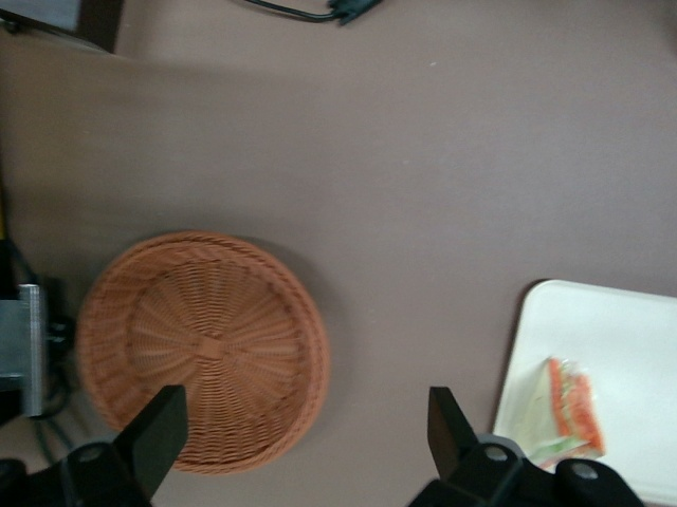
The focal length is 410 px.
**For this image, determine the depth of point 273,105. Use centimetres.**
Roughly 47.5 cm.

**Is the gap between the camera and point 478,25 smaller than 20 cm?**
No.

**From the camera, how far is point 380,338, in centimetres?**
Roughly 51.3 cm.

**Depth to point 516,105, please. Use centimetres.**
Roughly 46.5 cm.

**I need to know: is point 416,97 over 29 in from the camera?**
No.

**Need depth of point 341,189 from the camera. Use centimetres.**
Roughly 48.7 cm.

